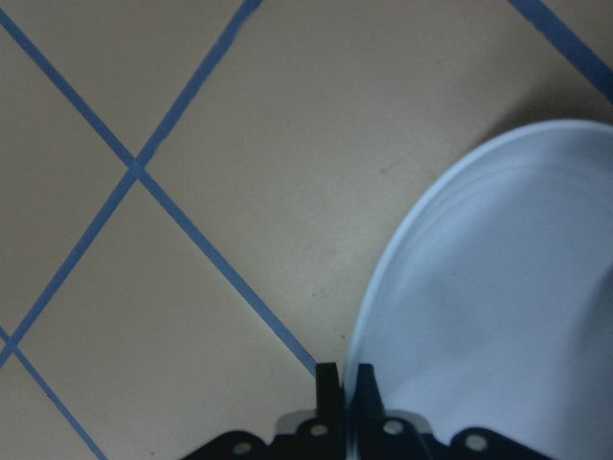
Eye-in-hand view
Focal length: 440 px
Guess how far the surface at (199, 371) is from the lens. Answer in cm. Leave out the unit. 34.0
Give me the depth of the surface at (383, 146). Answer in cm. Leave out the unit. 25.6
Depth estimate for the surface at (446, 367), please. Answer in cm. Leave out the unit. 20.7
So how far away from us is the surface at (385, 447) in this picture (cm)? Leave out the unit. 10.6
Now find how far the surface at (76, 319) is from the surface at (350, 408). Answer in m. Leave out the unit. 0.315
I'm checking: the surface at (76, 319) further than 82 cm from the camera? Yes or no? no
